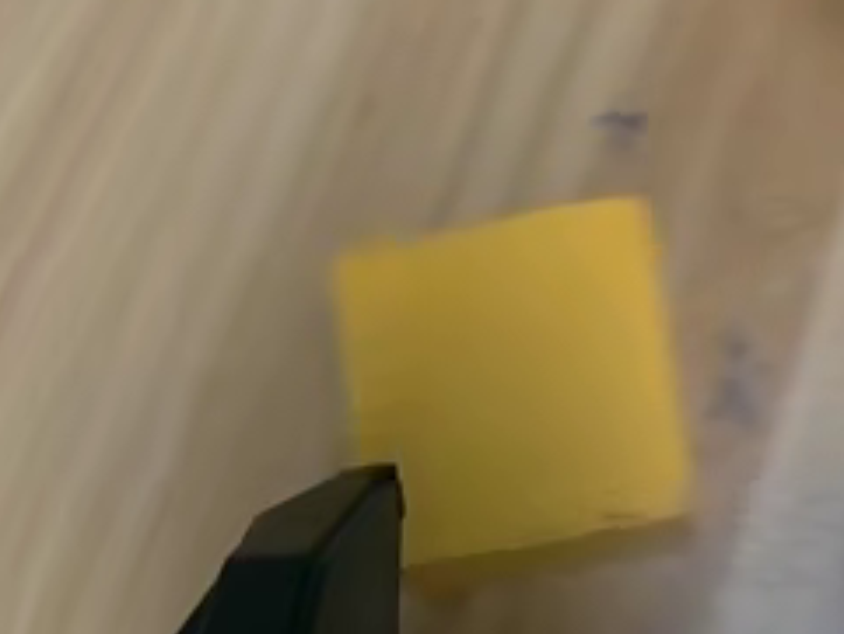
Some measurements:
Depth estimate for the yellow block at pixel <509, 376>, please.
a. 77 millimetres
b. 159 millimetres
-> b
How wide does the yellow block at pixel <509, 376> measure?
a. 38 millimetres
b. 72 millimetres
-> a
